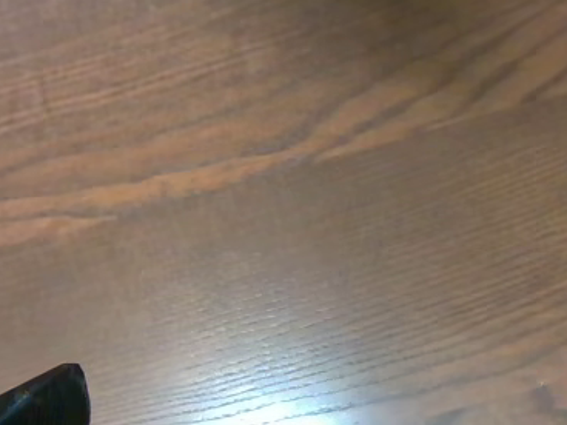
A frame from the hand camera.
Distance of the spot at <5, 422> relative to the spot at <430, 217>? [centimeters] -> They're about 28.0 centimeters apart.
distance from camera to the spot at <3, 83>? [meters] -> The camera is 0.367 meters from the spot at <3, 83>.
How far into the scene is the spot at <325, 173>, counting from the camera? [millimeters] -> It's roughly 331 millimeters from the lens.
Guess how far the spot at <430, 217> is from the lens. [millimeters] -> It's about 319 millimeters away.
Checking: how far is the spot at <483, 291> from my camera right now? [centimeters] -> It's 31.1 centimeters away.
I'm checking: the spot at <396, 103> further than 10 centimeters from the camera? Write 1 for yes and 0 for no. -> 1
